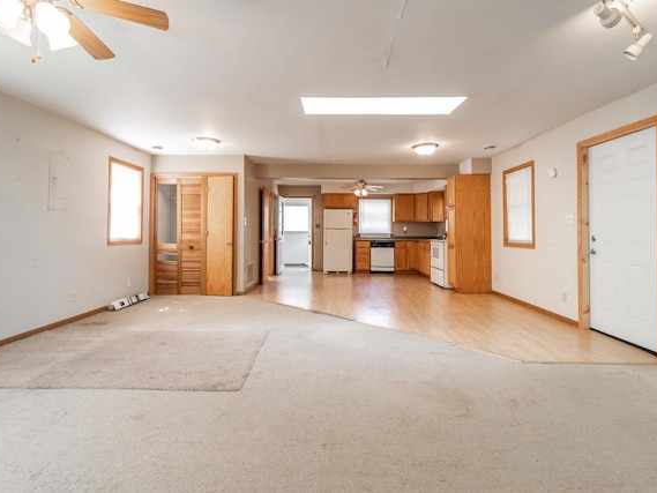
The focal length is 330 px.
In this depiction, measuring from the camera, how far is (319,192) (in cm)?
940

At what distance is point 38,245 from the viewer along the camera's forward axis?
131 inches

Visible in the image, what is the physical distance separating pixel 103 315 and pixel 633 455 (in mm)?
4960

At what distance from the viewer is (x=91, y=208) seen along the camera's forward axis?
412 centimetres

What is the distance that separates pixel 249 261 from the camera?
20.0 feet

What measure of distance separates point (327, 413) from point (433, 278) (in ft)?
18.9

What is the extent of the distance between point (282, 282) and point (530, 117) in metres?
5.20

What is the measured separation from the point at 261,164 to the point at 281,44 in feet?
13.8

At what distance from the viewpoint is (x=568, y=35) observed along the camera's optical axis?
221cm

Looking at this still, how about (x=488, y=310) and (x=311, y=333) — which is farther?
(x=488, y=310)

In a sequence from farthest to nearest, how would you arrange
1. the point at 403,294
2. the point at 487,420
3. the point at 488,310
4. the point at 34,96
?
1. the point at 403,294
2. the point at 488,310
3. the point at 34,96
4. the point at 487,420

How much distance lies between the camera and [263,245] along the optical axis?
6808 millimetres

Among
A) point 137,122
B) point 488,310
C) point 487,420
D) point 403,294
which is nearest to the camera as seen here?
point 487,420

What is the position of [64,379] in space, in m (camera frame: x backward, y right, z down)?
(-2.24, -1.86, 0.93)

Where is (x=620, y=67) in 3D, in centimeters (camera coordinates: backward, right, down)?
(-264, 226, -139)

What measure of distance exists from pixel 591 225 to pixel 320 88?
10.6 feet

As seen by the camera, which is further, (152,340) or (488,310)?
(488,310)

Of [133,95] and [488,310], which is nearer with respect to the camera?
[133,95]

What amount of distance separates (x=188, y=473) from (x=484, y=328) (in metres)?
3.24

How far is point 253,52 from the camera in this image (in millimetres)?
2377

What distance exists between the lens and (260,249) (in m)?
6.75

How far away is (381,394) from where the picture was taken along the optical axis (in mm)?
2122

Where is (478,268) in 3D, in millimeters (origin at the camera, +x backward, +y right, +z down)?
(-5819, 2590, 380)
